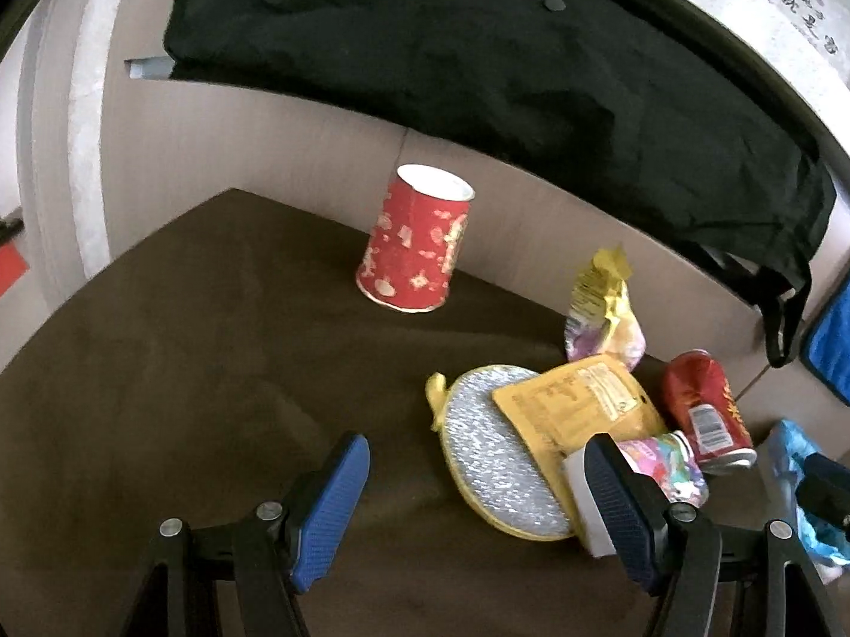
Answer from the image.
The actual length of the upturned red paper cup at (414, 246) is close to 97 millimetres.
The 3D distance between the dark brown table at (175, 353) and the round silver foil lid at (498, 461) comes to 176 millimetres.
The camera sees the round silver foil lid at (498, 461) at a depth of 165 millimetres.
